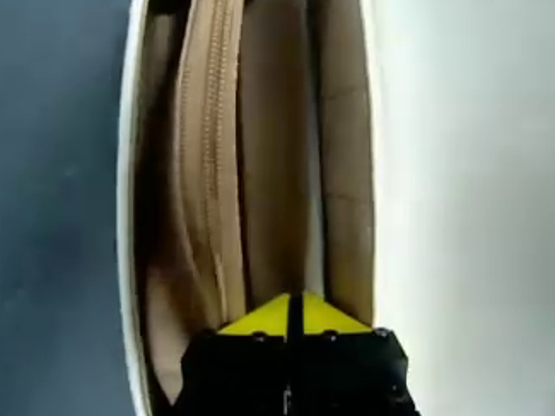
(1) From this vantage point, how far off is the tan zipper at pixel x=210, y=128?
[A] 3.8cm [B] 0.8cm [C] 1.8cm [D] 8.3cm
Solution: D
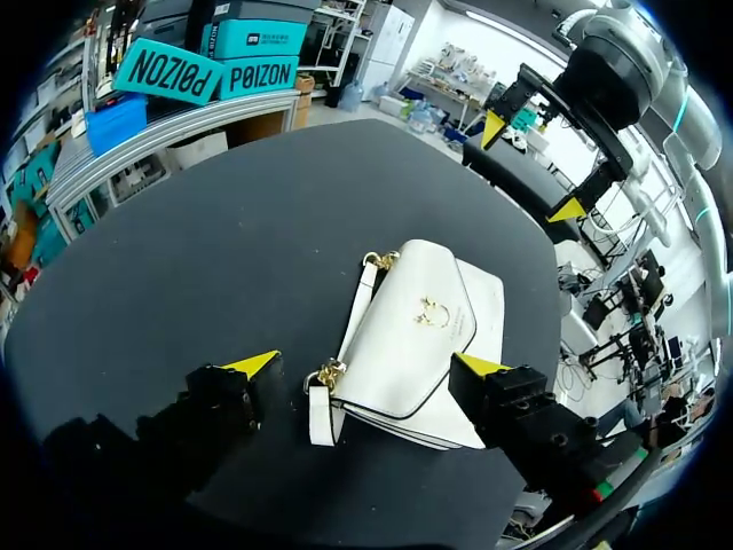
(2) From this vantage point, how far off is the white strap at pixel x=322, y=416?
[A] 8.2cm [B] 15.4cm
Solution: B
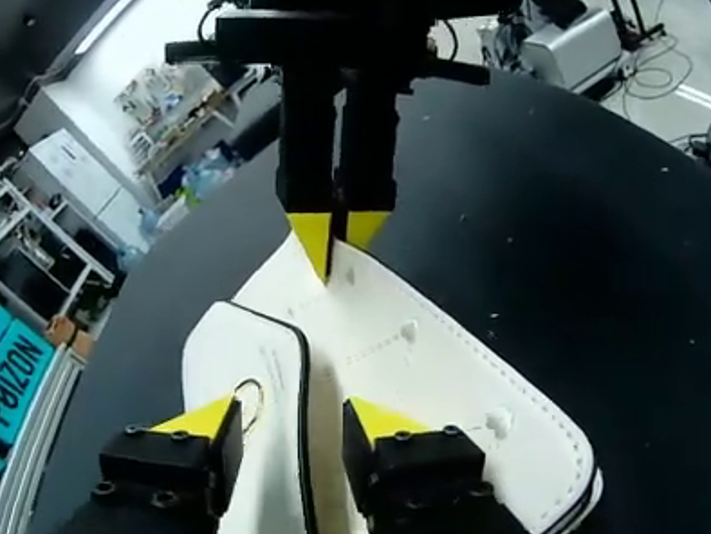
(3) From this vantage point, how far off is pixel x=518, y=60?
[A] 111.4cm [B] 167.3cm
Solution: B
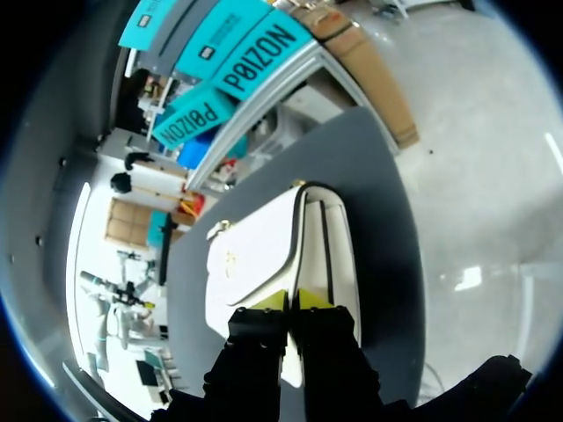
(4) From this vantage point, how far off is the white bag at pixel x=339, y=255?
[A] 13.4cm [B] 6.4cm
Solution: A
